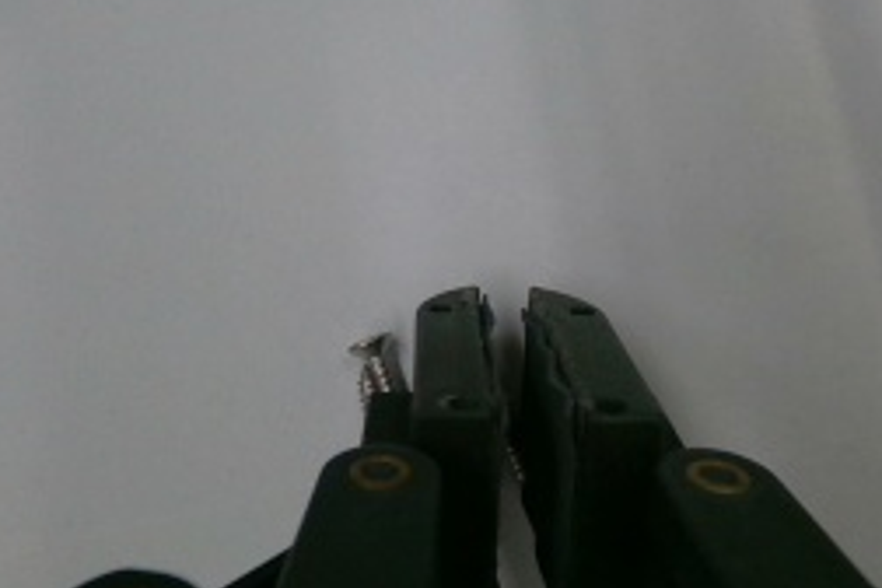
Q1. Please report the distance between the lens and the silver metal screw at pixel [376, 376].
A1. Maybe 11.6 cm.

